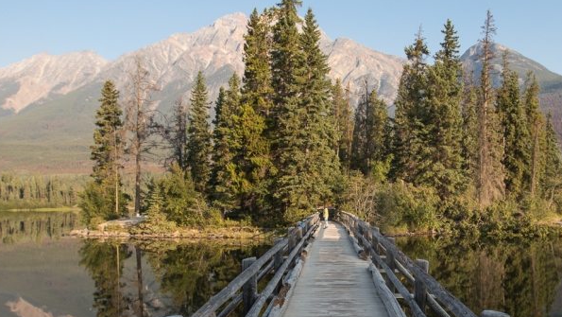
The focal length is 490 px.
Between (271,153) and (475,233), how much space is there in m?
18.2

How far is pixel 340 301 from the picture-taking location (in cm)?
969

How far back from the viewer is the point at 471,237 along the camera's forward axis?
38.3 meters

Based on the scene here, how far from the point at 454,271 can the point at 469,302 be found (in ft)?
20.7

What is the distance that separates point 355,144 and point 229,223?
65.8 feet

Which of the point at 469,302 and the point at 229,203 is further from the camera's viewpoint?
the point at 229,203

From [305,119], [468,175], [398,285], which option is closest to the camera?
[398,285]

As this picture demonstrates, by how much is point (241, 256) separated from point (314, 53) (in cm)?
1681

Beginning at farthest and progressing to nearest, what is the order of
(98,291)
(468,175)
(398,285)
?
(468,175), (98,291), (398,285)

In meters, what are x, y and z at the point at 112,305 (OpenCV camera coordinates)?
(-7.21, 6.34, 22.16)

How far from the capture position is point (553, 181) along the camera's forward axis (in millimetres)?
53492

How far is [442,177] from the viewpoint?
40.3 metres

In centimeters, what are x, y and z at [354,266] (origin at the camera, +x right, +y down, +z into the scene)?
(211, 306, 1384)

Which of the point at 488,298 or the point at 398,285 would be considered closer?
the point at 398,285

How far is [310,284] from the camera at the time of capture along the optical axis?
11.5m

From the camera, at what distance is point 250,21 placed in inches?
1609

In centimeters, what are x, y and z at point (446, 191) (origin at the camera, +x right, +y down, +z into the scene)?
(1421, 283, 4092)

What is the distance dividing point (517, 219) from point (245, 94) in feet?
83.8

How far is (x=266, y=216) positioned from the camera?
40688 millimetres

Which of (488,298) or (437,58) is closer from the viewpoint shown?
(488,298)

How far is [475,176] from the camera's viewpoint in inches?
1651

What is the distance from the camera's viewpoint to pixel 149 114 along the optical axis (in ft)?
151

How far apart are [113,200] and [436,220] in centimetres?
3077
